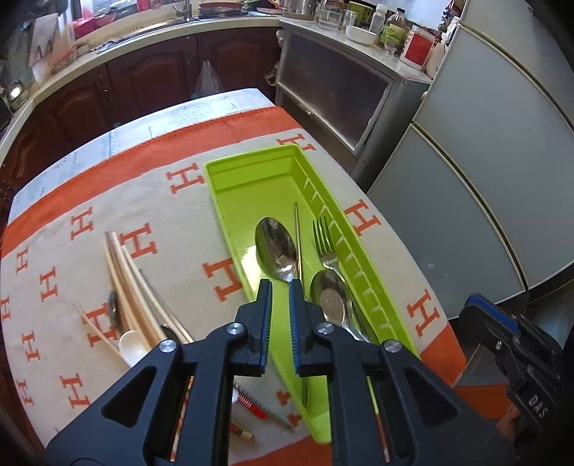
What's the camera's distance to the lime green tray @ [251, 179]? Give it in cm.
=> around 27.0 centimetres
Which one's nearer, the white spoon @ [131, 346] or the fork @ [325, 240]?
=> the white spoon
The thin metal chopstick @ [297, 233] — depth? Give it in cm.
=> around 24.4 centimetres
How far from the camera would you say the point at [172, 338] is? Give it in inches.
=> around 6.6 inches
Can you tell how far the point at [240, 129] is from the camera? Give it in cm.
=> around 32.9 centimetres
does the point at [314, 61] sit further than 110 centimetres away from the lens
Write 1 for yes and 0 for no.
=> 0
